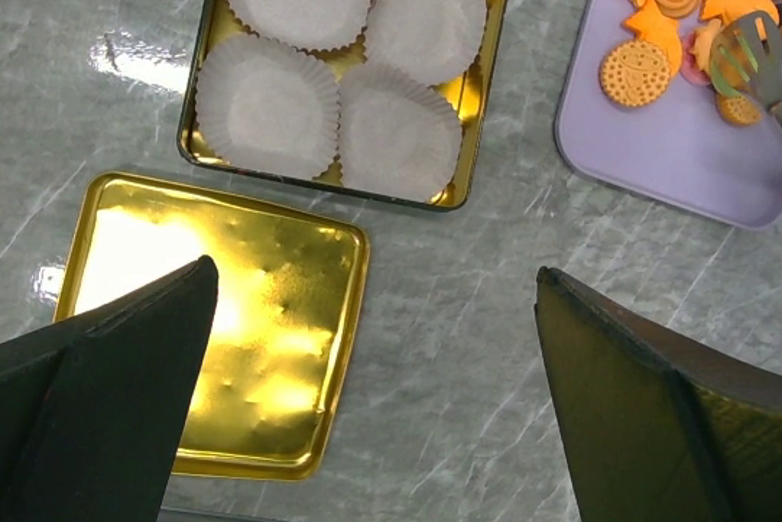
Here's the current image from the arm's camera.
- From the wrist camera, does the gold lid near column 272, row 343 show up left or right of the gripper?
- Left.
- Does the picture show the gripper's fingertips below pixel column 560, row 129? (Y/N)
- Y.
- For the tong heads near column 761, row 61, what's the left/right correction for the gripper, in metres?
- Right by 0.24 metres.
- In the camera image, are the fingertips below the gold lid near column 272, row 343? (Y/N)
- N.
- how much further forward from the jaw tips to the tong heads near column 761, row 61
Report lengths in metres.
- About 0.22 metres.
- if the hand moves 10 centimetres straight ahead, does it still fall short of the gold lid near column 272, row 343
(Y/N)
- N.
